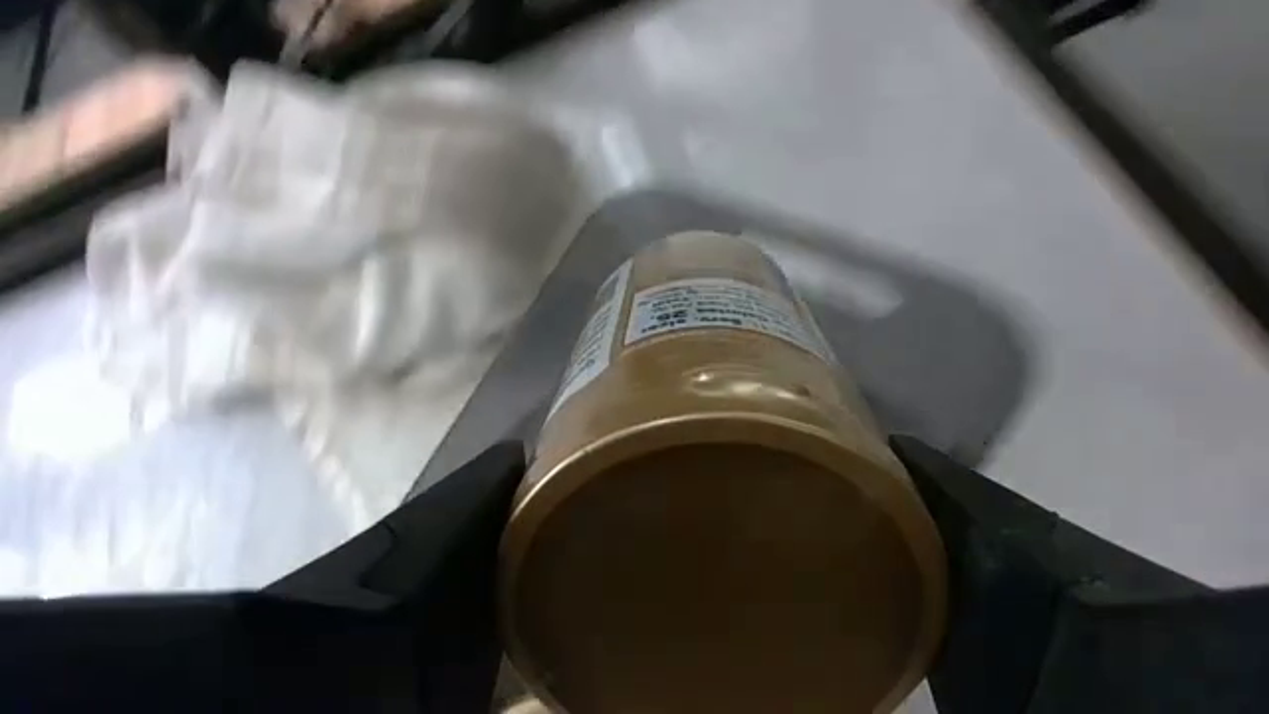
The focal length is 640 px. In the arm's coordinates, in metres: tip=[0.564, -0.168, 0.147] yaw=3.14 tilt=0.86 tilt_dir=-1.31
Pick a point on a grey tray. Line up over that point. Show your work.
Grey tray: pixel (932, 348)
Spot straight below the gripper: (698, 474)
Error right in the picture ~ 0.067 m
Error up in the picture ~ 0.086 m
Picture right, in the arm's axes = (cos(yaw), sin(yaw)) = (cos(3.14), sin(3.14)) = (-1.000, 0.002)
Picture up, in the arm's axes = (-sin(yaw), cos(yaw)) = (-0.002, -1.000)
Move = error right * picture right + error up * picture up = 0.067 * (-1.000, 0.002) + 0.086 * (-0.002, -1.000) = (-0.067, -0.086) m
Target = tip + move = (0.564, -0.168) + (-0.067, -0.086) = (0.497, -0.254) m
Length of the move = sqrt((-0.067)**2 + (-0.086)**2) = 0.109 m
Lined up to begin with (within 0.02 m)? 0.109 >= 0.02, so no
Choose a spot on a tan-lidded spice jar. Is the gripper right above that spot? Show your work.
Tan-lidded spice jar: pixel (718, 496)
Spot straight below the gripper: (698, 474)
Error right in the picture ~ 0.009 m
Error up in the picture ~ -0.013 m
Picture right, in the arm's axes = (cos(yaw), sin(yaw)) = (cos(3.14), sin(3.14)) = (-1.000, 0.002)
Picture up, in the arm's axes = (-sin(yaw), cos(yaw)) = (-0.002, -1.000)
Move = error right * picture right + error up * picture up = 0.009 * (-1.000, 0.002) + (-0.013) * (-0.002, -1.000) = (-0.009, 0.013) m
Target = tip + move = (0.564, -0.168) + (-0.009, 0.013) = (0.555, -0.155) m
Length of the move = sqrt((-0.009)**2 + 0.013**2) = 0.016 m
Lined up (within 0.02 m)? 0.016 < 0.02, so yes
